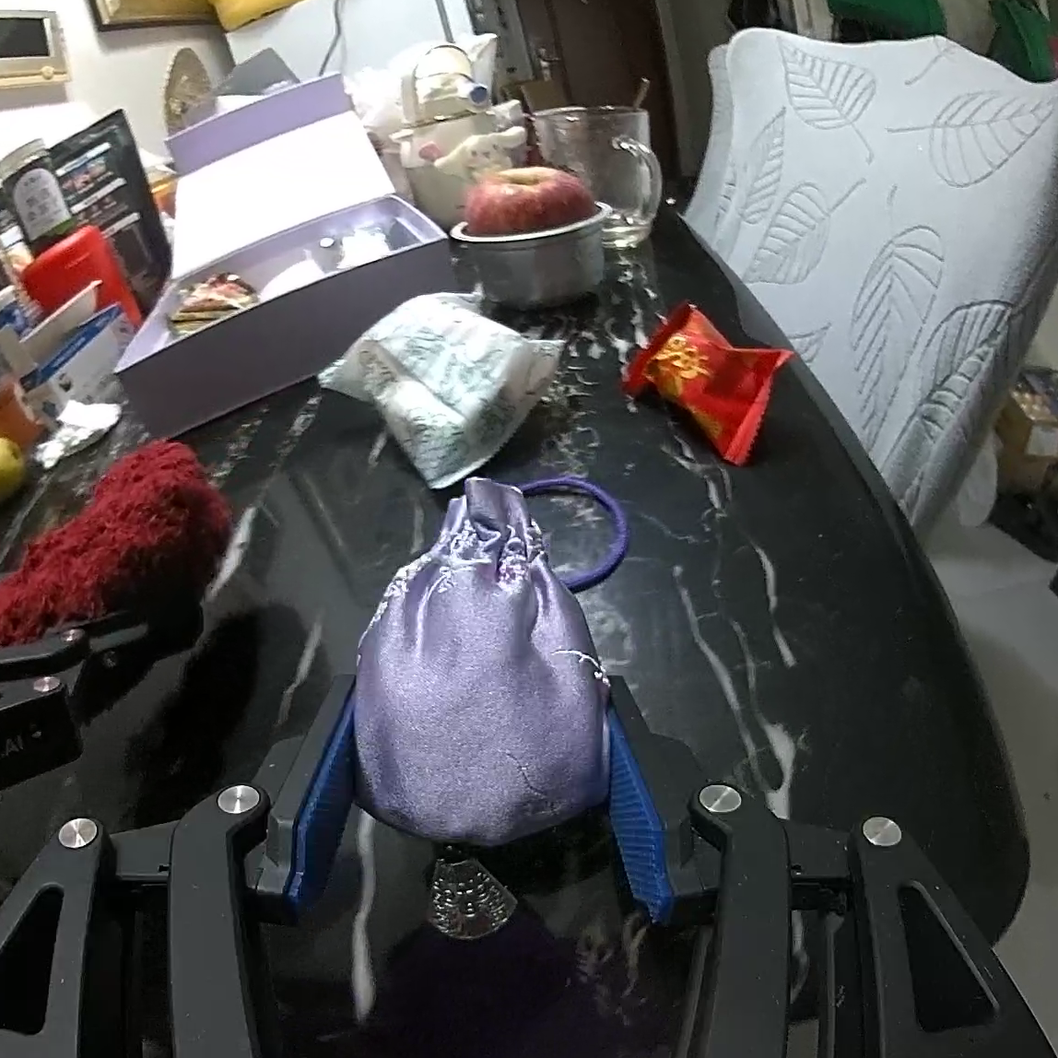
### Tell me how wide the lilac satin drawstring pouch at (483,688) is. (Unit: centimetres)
around 4.8 cm

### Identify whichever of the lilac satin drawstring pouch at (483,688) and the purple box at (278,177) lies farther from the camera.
the purple box

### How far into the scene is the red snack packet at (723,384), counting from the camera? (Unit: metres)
around 0.204 m

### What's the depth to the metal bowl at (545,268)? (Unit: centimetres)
around 29.5 cm

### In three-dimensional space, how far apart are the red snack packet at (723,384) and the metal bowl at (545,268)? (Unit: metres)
around 0.142 m

